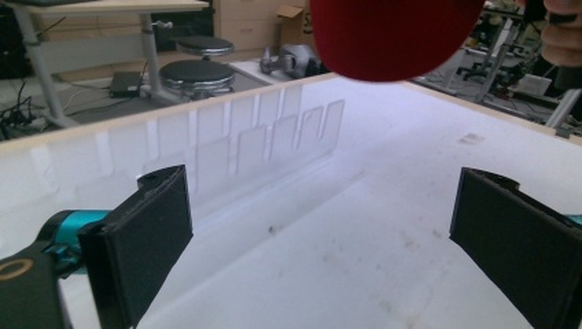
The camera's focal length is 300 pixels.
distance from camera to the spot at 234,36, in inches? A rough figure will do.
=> ~101in.
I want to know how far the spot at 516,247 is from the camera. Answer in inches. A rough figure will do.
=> ~3in.
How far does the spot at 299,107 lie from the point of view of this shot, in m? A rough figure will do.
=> ~0.38m.
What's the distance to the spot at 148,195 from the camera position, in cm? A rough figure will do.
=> ~7cm.
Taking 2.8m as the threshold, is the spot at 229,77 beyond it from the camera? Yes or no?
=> No.
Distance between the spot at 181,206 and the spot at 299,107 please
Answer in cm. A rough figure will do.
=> ~31cm.
